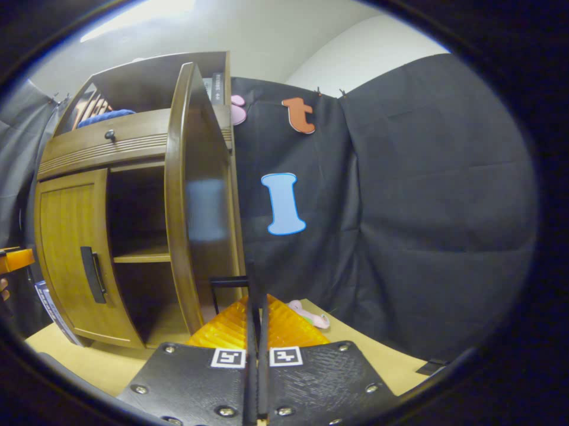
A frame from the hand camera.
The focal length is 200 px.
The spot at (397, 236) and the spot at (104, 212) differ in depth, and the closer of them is the spot at (104, 212).
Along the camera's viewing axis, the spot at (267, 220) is 81.0 cm out.
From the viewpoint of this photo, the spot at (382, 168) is 87.8 cm away.
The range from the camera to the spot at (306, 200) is 88.6 cm.
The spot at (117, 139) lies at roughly 27.1 cm from the camera.
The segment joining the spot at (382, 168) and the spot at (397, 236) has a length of 39.0 cm.
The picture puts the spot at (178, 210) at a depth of 10.1 cm.
